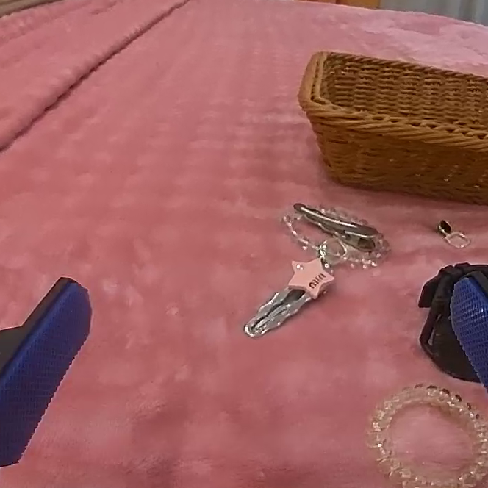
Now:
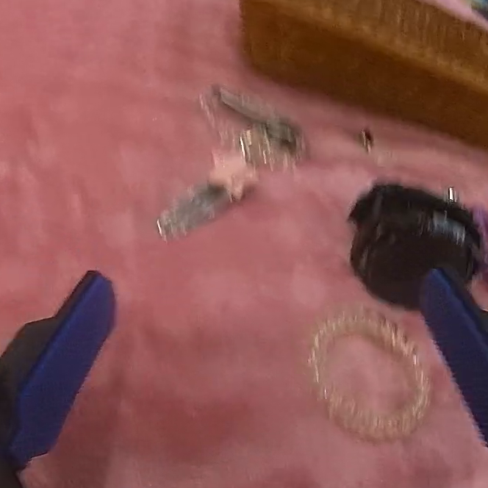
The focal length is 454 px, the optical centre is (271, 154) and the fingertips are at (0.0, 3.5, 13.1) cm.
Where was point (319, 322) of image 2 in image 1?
[385, 397]
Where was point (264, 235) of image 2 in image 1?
[341, 328]
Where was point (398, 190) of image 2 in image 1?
[465, 268]
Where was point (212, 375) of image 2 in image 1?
[284, 445]
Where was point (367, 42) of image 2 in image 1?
[429, 138]
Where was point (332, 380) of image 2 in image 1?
[395, 447]
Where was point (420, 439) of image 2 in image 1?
out of view
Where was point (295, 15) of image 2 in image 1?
[357, 126]
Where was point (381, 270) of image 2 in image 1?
[448, 347]
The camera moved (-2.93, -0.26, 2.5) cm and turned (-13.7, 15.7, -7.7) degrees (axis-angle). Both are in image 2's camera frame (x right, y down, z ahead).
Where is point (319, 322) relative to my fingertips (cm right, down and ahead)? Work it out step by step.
In image 1: (385, 397)
Lens distortion: too large to triangulate
Depth ~ 16.1 cm
Right of the camera ~ 1.8 cm
Down from the camera ~ 6.3 cm
Offset = (right, down, depth) - fingertips = (1.8, 6.3, 16.1) - (0.0, 3.5, 13.1) = (1.8, 2.8, 3.0) cm
Is that point where the fingertips would close? no
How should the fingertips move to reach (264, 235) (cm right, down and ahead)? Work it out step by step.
In image 1: (341, 328)
Lens distortion: significant, but it mostly cancels in the depth
Corrected for the turn = (341, 328) rotated by (13.7, -15.7, 7.7) degrees = (200, 211)
Shift in x = 200 - 264 = -64 px
Pixels from centre = 200 - 271 = -71 px
Depth = (focal length * move right - pixels from centre * move ahead) / shift = (454 * (-2.93) - (-71) * 2.5) / (-64) = (-1330.22 - (-177.5)) / (-64) = -1152.72 / (-64) = 18.0 cm
Right of the camera = (x - centre x) * depth / focal length = (264 - 271) * 18.0 / 454 = -0.3 cm
Down from the camera = (y - centre y) * depth / focal length = (235 - 154) * 18.0 / 454 = 3.2 cm
Offset = (right, down, depth) - fingertips = (-0.3, 3.2, 18.0) - (0.0, 3.5, 13.1) = (-0.3, -0.3, 4.9) cm
Is that point where the fingertips would close? no
